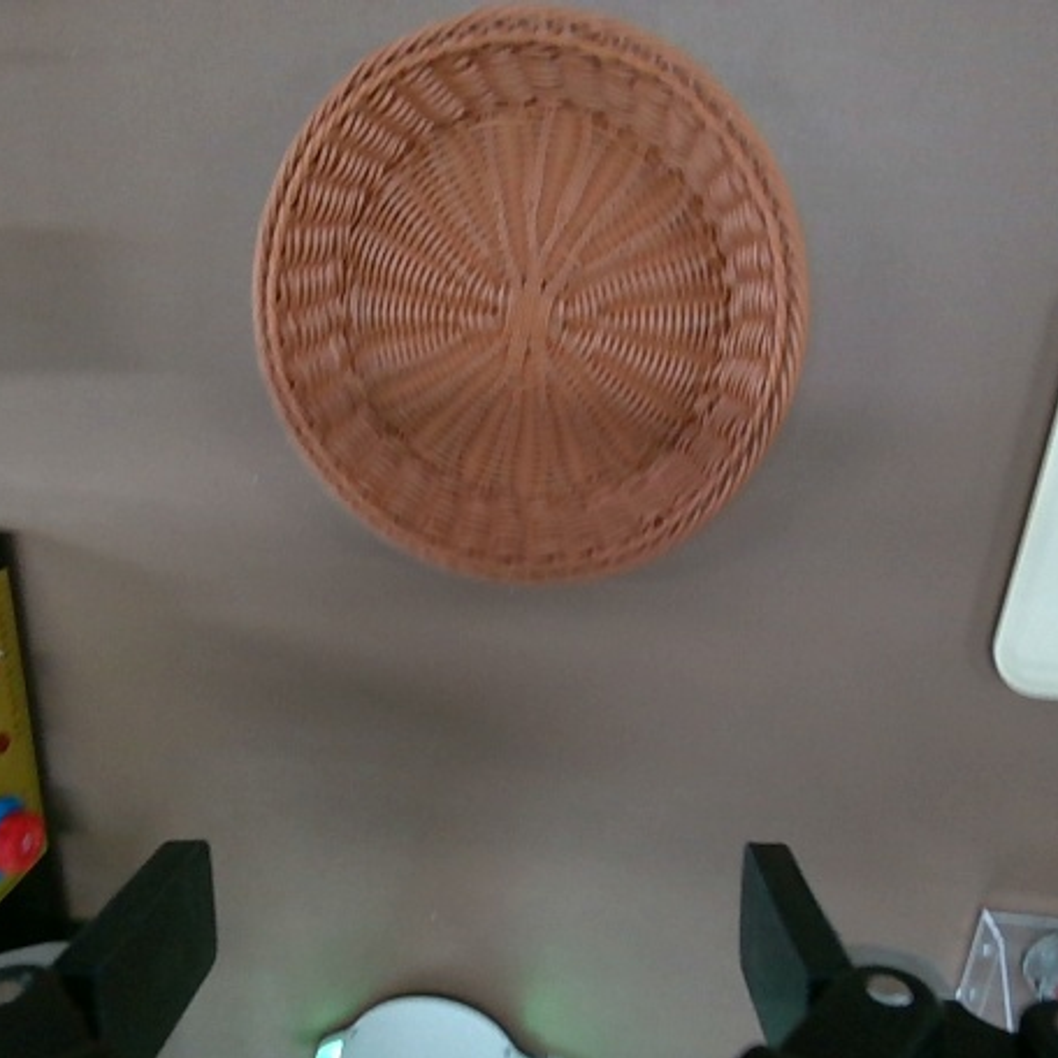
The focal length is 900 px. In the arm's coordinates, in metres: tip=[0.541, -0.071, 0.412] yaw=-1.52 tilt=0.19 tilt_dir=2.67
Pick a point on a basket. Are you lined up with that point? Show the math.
Basket: pixel (530, 291)
Going straight down, the gripper lands at: (591, 439)
Error right in the picture ≈ -0.035 m
Error up in the picture ≈ 0.086 m
Picture right, in the arm's axes = (cos(yaw), sin(yaw)) = (cos(-1.52), sin(-1.52)) = (0.051, -0.999)
Picture up, in the arm's axes = (-sin(yaw), cos(yaw)) = (0.999, 0.051)
Move = error right × picture right + error up × picture up = -0.035 × (0.051, -0.999) + 0.086 × (0.999, 0.051) = (0.084, 0.039) m
Goal = tip + move = (0.541, -0.071) + (0.084, 0.039) = (0.625, -0.032) m
Distance to move = √(0.084² + 0.039²) = 0.093 m
Lined up (within 0.02 m)? 0.093 ≥ 0.02, so no
